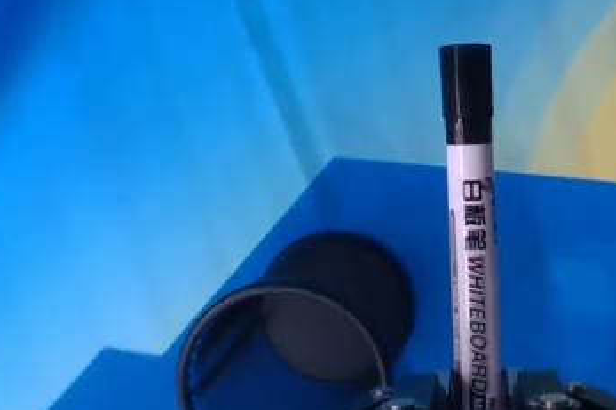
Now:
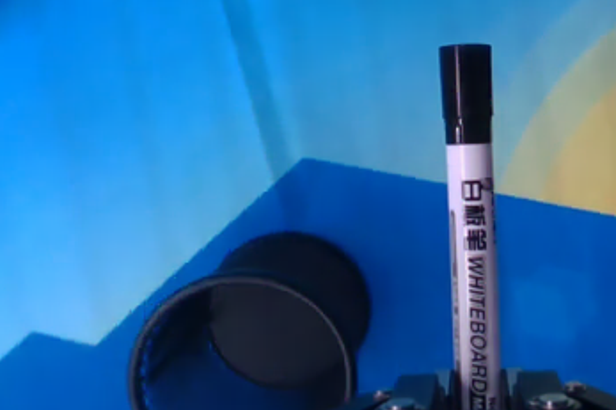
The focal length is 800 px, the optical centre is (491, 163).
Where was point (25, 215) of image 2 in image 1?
[82, 238]
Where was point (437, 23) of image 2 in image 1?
[449, 10]
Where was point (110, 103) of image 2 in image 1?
[145, 124]
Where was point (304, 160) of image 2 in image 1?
[335, 160]
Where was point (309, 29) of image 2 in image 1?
[323, 30]
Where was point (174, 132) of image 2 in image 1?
[208, 145]
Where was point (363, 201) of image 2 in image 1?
[395, 194]
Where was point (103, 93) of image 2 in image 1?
[137, 115]
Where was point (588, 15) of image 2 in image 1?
out of view
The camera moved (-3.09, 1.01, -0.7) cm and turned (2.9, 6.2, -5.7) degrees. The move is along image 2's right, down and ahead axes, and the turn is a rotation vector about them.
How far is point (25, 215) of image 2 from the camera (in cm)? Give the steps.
Match in image 1: (82, 238)
Lens distortion: small
Corrected for the turn = (82, 238) rotated by (-2.9, -6.2, 5.7) degrees = (-44, 237)
Parallax in x = -44 - 25 = -69 px
Pixels from centre = -44 - 491 = -535 px
Depth = (focal length × move right - pixels from centre × move ahead) / parallax = (800 × (-3.09) - (-535) × (-0.7)) / (-69) = (-2472 - 374.5) / (-69) = -2846.5 / (-69) = 41.3 cm
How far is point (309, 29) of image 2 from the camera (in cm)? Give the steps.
Match in image 1: (323, 30)
Lens distortion: small
Corrected for the turn = (323, 30) rotated by (-2.9, -6.2, 5.7) degrees = (244, 47)
Parallax in x = 244 - 309 = -65 px
Pixels from centre = 244 - 491 = -247 px
Depth = (focal length × move right - pixels from centre × move ahead) / parallax = (800 × (-3.09) - (-247) × (-0.7)) / (-65) = (-2472 - 172.9) / (-65) = -2644.9 / (-65) = 40.7 cm
